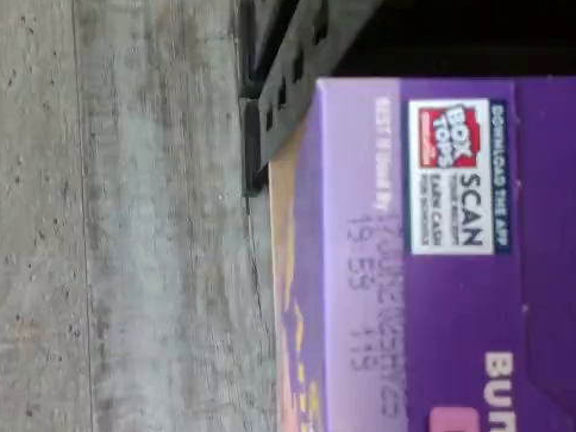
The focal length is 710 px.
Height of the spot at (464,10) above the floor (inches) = 5
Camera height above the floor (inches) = 15
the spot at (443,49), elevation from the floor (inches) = 5
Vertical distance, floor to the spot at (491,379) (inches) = 11
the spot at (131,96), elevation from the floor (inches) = 0
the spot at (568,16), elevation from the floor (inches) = 5
